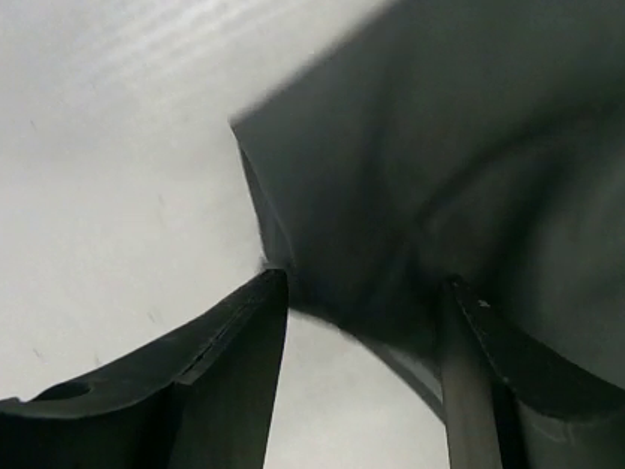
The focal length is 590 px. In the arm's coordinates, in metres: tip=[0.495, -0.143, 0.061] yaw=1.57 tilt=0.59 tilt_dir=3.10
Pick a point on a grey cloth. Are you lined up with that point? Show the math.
Grey cloth: pixel (603, 123)
Where the gripper would land: (359, 248)
Offset right in the image ~ 0.067 m
Offset up in the image ~ 0.038 m
Image right, in the arm's axes = (cos(yaw), sin(yaw)) = (cos(1.57), sin(1.57)) = (0.001, 1.000)
Image up, in the arm's axes = (-sin(yaw), cos(yaw)) = (-1.000, 0.001)
Move = offset right * image right + offset up * image up = 0.067 * (0.001, 1.000) + 0.038 * (-1.000, 0.001) = (-0.038, 0.067) m
Target = tip + move = (0.495, -0.143) + (-0.038, 0.067) = (0.457, -0.076) m
Length of the move = sqrt((-0.038)**2 + 0.067**2) = 0.077 m
Lined up (within 0.02 m)? 0.077 >= 0.02, so no
